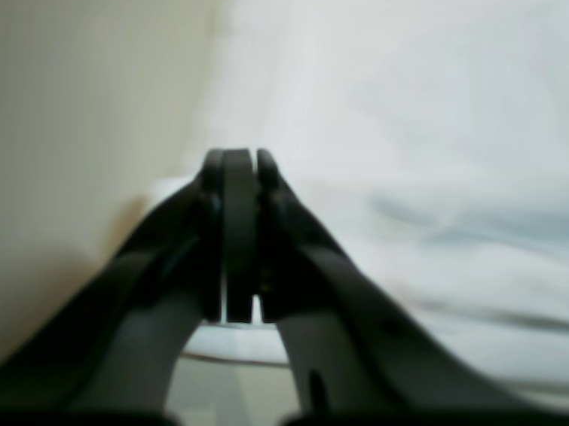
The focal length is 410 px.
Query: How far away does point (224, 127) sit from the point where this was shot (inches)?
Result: Point (224, 127) sits about 9.2 in away.
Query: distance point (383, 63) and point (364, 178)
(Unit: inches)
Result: Around 2.7 in, point to point.
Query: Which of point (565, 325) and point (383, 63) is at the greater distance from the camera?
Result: Point (383, 63) sits farther back.
